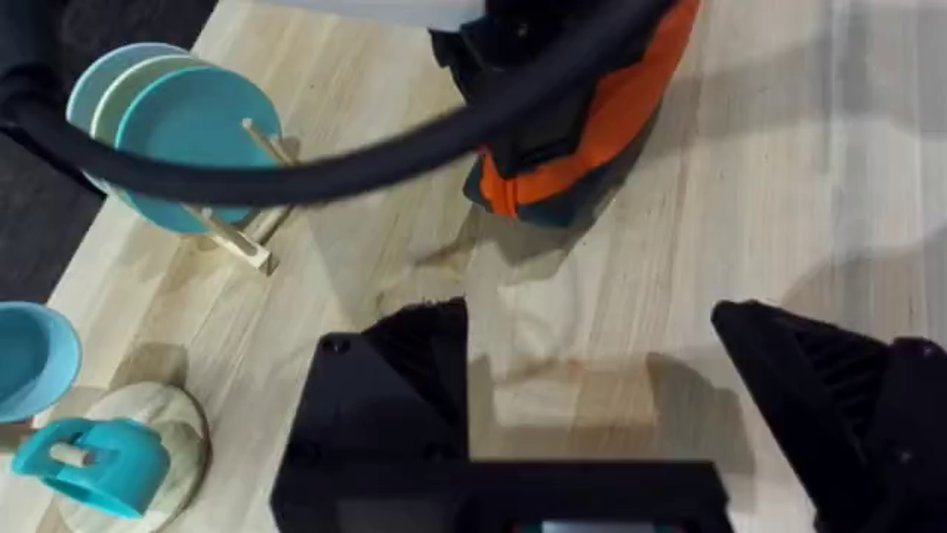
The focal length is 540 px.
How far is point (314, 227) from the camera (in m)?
0.408
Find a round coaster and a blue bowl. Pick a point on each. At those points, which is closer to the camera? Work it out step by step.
Round coaster: at (182, 441), depth: about 34.7 cm
Blue bowl: at (30, 356), depth: about 27.8 cm
Comparison: 27.8 < 34.7
Closer to the camera: blue bowl
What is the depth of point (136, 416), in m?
0.359
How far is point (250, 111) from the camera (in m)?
0.374
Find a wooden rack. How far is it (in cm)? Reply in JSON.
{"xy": [234, 240], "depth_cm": 36.7}
